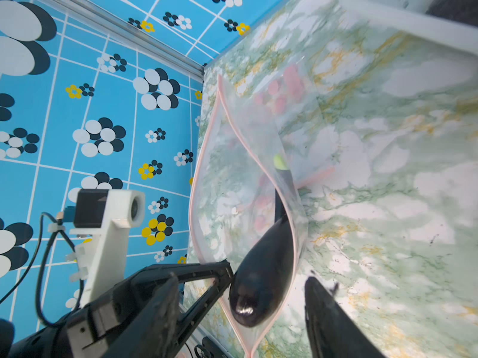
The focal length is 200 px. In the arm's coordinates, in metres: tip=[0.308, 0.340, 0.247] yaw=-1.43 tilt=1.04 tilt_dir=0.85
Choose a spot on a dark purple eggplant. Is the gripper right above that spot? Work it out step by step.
Dark purple eggplant: at (253, 308)
Spot straight below the gripper: (381, 254)
Gap right in the image ≈ -0.035 m
Gap up in the image ≈ -0.025 m
Image right, in the arm's axes = (cos(yaw), sin(yaw)) = (cos(-1.43), sin(-1.43)) = (0.140, -0.990)
Image up, in the arm's axes = (-sin(yaw), cos(yaw)) = (0.990, 0.140)
Move = gap right × image right + gap up × image up = -0.035 × (0.140, -0.990) + (-0.025) × (0.990, 0.140) = (-0.030, 0.031) m
Target = tip + move = (0.308, 0.340) + (-0.030, 0.031) = (0.278, 0.371) m
Distance to move = √((-0.030)² + 0.031²) = 0.043 m
Lined up (within 0.02 m)? 0.043 ≥ 0.02, so no
